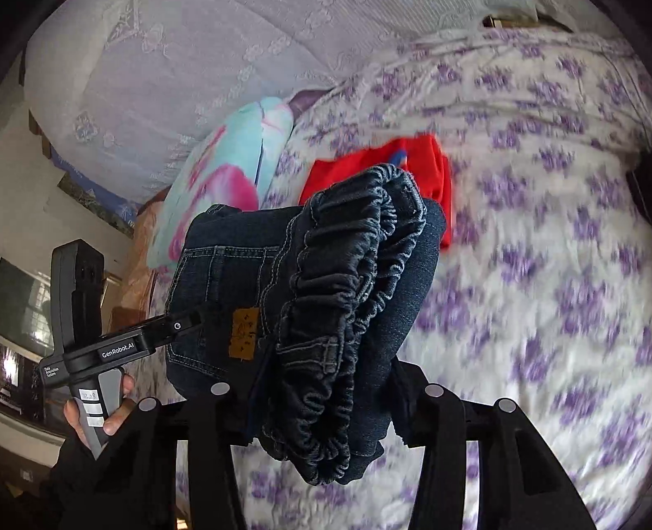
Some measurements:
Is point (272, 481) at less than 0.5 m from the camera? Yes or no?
yes
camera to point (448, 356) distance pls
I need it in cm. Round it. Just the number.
21
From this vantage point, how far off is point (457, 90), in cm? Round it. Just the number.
27
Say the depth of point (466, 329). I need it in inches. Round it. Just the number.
8
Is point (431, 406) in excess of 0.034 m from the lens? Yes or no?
yes
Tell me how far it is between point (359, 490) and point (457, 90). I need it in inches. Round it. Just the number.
21
